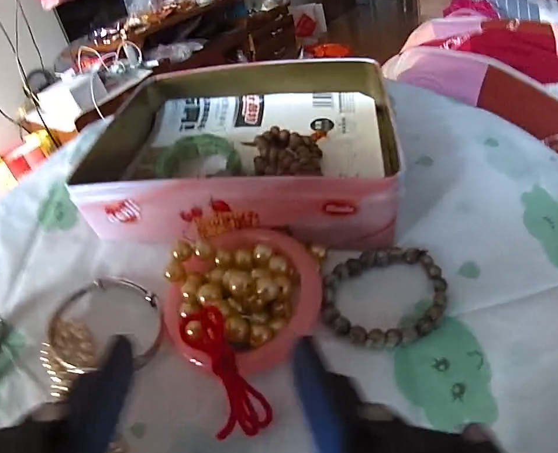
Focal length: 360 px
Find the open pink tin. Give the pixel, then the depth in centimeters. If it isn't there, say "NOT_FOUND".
(237,210), 17.9 centimeters
